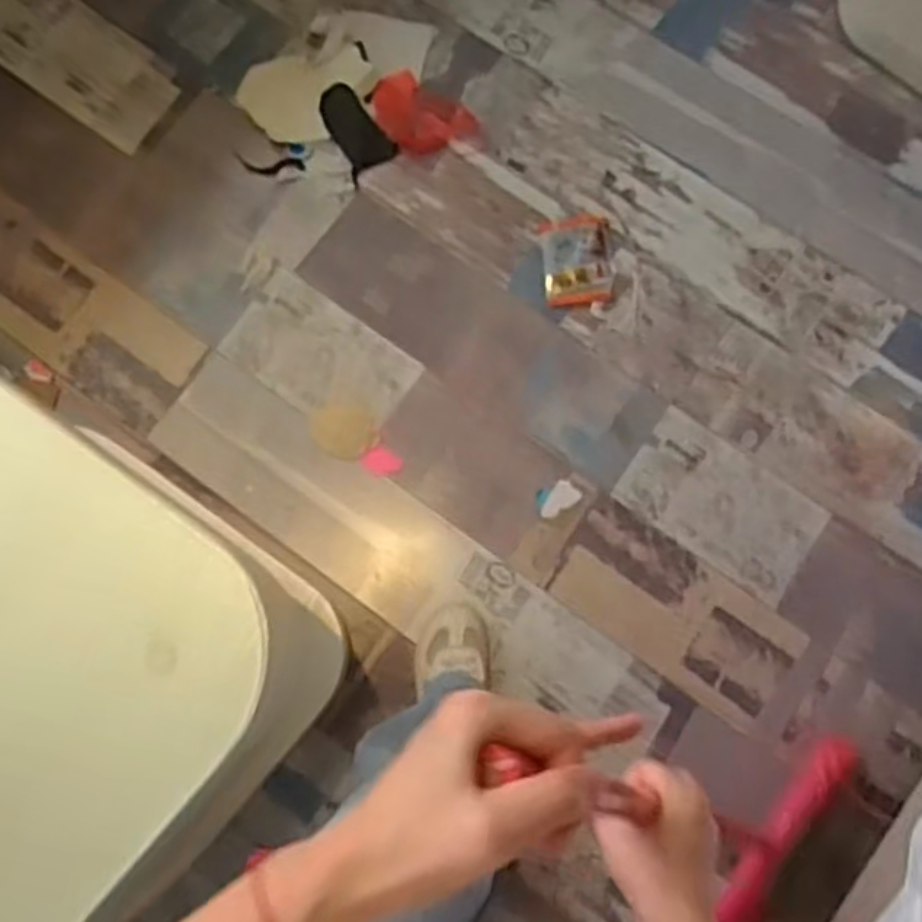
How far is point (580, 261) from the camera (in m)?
1.38
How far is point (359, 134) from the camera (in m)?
1.41
